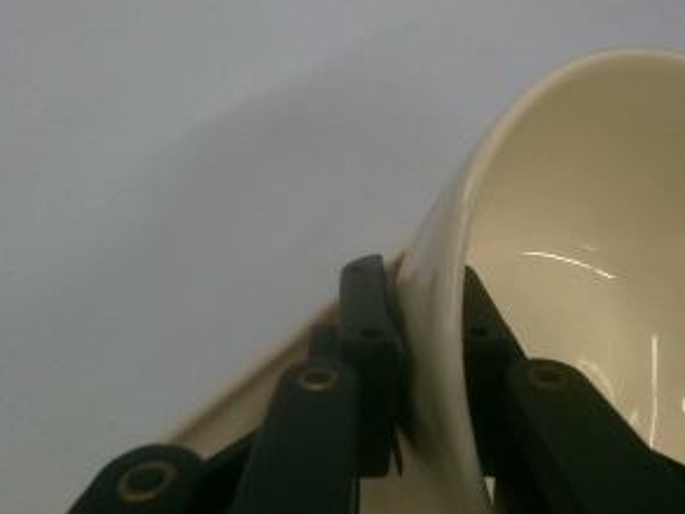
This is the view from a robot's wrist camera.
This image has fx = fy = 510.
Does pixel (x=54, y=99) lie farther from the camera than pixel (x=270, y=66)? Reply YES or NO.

NO

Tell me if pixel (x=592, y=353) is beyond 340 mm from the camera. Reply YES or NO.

NO

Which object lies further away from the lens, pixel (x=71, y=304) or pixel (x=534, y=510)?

Pixel (x=71, y=304)

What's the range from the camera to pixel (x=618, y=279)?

About 139 mm

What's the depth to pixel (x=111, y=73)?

About 126 mm

